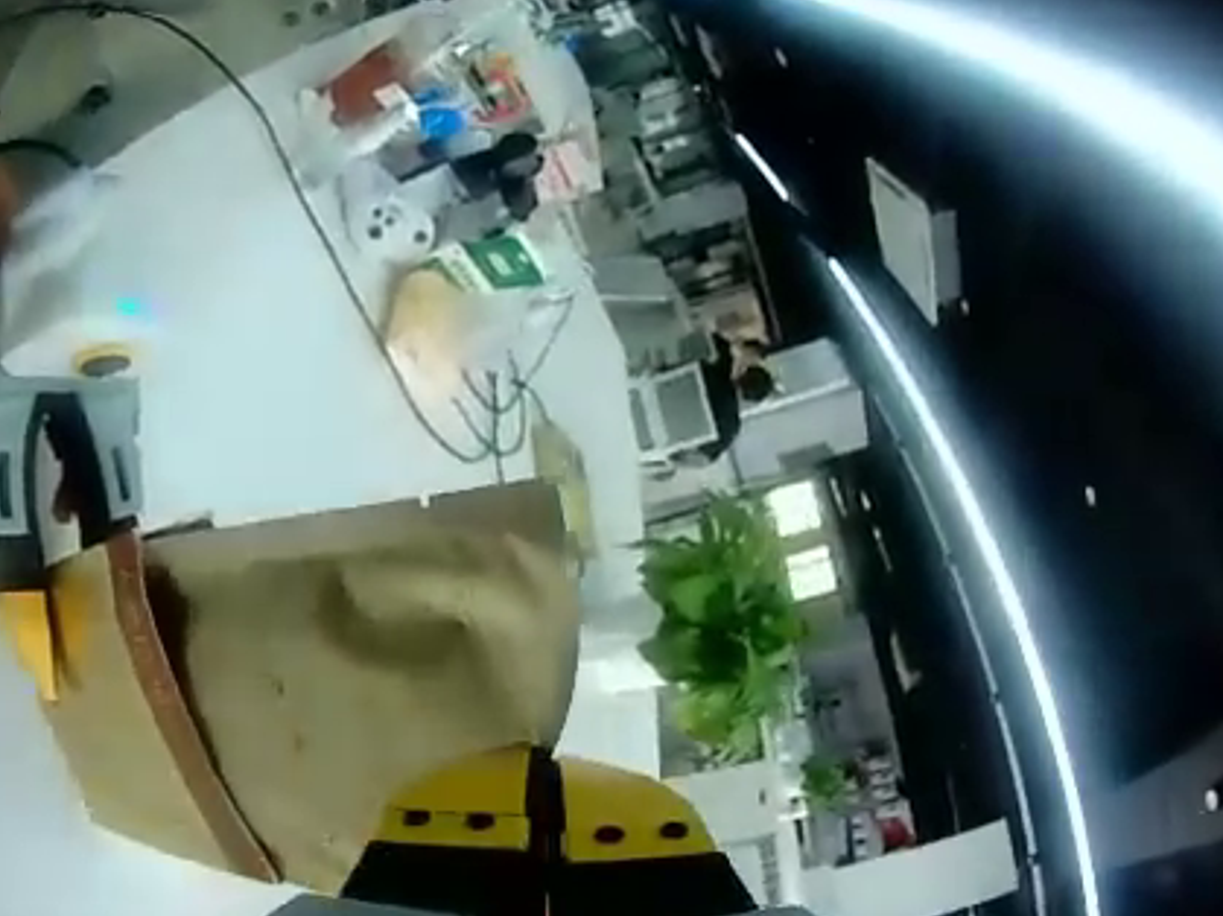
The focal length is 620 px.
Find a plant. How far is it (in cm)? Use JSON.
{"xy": [728, 634], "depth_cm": 76.0}
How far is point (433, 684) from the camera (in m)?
0.12
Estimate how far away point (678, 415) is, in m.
3.27
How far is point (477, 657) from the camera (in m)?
0.12
